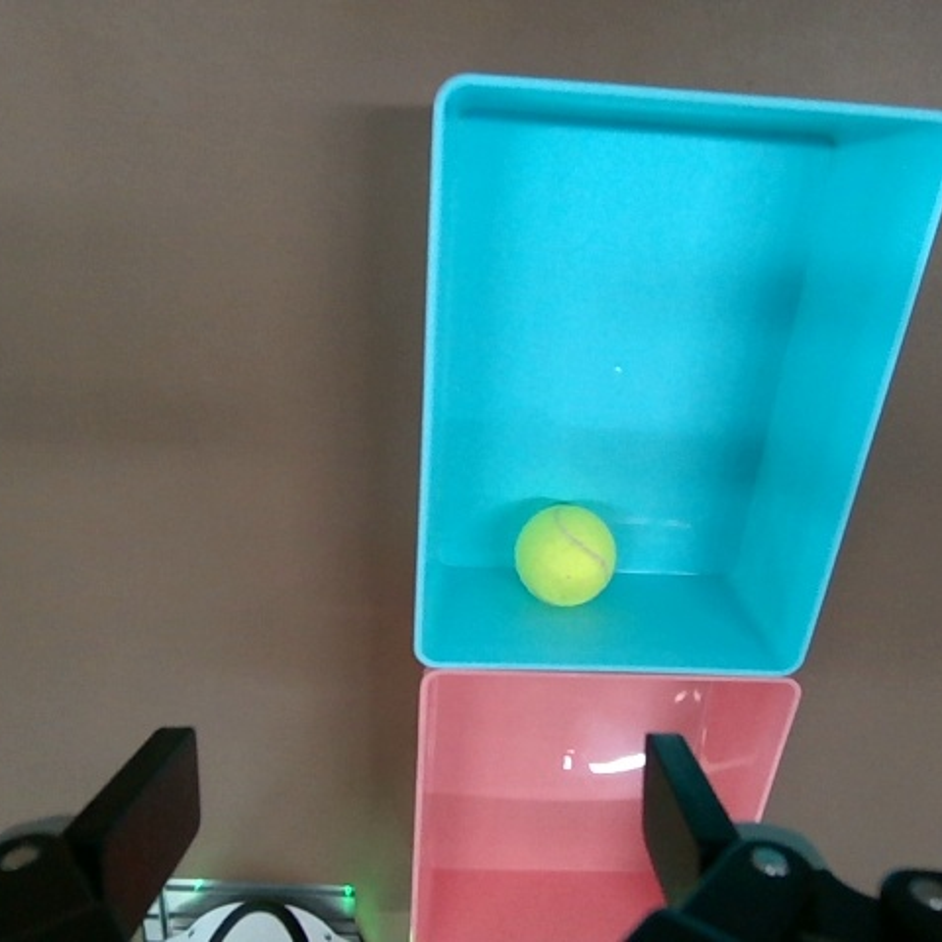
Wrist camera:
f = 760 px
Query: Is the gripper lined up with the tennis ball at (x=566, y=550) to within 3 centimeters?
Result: No
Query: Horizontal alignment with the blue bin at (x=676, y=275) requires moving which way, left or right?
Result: right
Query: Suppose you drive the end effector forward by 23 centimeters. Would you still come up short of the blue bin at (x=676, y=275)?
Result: Yes
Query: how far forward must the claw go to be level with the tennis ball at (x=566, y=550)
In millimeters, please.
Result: 320
